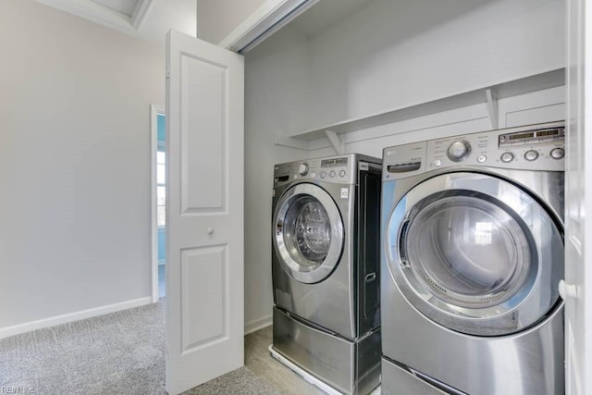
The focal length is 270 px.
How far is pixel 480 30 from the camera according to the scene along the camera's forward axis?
1.63 metres

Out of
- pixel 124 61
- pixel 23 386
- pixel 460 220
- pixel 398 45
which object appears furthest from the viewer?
pixel 124 61

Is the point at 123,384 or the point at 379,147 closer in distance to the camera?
the point at 123,384

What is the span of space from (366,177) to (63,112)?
8.25 feet

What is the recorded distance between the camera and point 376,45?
7.01ft

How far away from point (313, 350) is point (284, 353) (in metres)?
0.28

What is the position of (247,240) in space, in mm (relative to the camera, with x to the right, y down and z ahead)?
(-384, 344, 2168)

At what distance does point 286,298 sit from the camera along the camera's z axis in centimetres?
175

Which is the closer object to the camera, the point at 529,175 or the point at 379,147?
the point at 529,175

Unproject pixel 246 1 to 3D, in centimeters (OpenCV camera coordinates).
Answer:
(-27, -108, 151)

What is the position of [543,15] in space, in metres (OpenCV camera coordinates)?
(1.27, -0.94, 1.41)

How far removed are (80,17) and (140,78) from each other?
1.96ft

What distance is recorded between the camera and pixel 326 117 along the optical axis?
2471mm

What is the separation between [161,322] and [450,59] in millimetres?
2934

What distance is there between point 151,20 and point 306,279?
255 centimetres

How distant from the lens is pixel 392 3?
2029 millimetres

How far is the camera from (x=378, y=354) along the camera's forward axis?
159cm

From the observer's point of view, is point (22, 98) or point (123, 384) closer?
point (123, 384)

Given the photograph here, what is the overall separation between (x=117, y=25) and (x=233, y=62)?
1.62m

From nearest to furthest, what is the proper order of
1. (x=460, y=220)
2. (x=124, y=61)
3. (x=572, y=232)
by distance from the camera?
(x=572, y=232) < (x=460, y=220) < (x=124, y=61)

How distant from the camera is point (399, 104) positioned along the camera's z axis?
2014 mm

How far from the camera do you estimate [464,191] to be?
3.35 ft

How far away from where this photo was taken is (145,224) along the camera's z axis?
8.84ft
